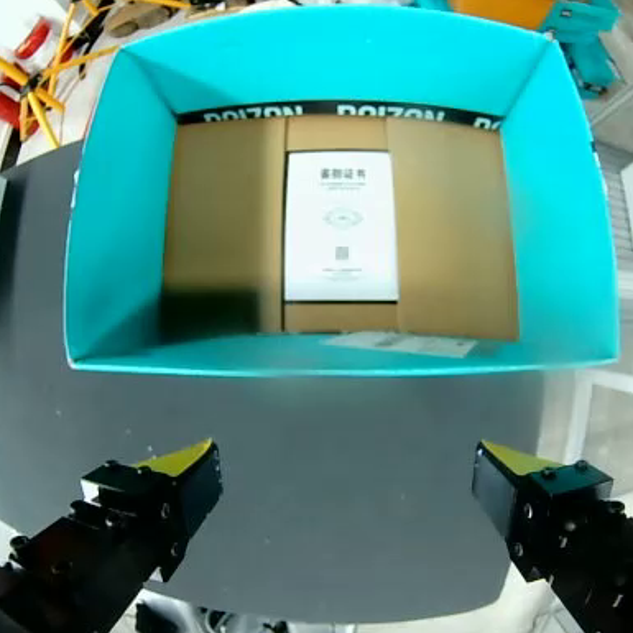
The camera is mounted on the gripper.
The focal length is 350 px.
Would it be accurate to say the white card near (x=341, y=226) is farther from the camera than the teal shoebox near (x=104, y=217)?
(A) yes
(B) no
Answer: (A)
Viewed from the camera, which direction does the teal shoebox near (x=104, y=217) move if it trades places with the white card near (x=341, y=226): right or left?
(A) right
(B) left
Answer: (A)
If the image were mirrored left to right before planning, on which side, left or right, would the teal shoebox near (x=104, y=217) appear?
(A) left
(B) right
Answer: (B)
